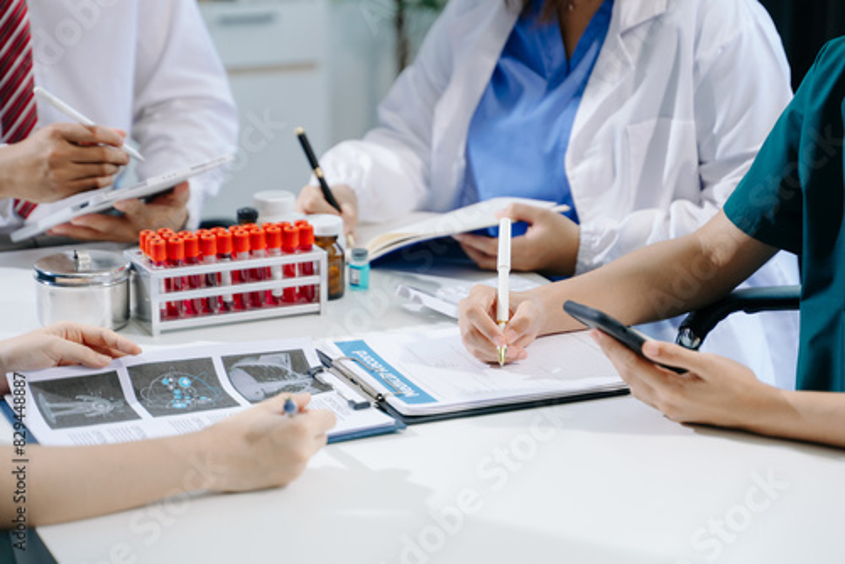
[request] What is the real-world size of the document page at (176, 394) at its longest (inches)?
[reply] 11.8 inches
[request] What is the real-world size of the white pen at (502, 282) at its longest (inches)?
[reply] 5.0 inches
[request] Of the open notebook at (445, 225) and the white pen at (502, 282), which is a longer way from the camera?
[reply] the open notebook
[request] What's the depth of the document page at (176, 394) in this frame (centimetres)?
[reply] 118.4 centimetres
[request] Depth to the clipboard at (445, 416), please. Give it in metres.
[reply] 1.182 metres
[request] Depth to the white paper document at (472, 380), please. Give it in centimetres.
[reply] 123.2 centimetres
